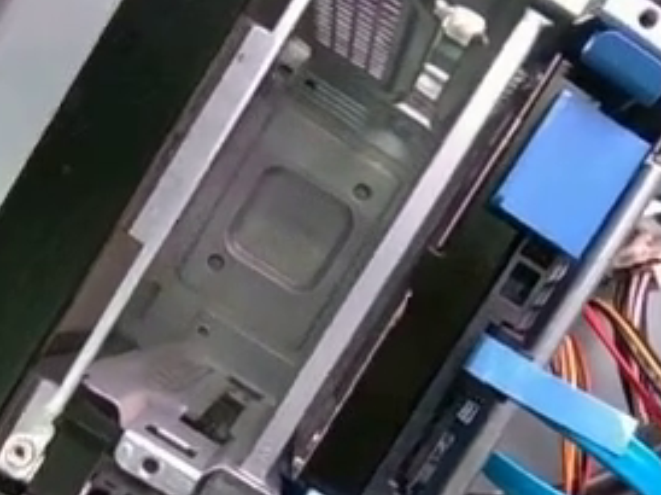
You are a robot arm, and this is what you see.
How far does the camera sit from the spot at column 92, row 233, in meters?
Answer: 0.17 meters
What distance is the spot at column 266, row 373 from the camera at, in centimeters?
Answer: 34 centimeters
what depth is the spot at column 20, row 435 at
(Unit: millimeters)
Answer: 176 millimeters
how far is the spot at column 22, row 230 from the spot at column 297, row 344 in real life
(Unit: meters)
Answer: 0.18 meters
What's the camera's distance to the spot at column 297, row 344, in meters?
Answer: 0.34 meters
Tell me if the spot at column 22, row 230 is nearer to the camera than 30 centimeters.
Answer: Yes
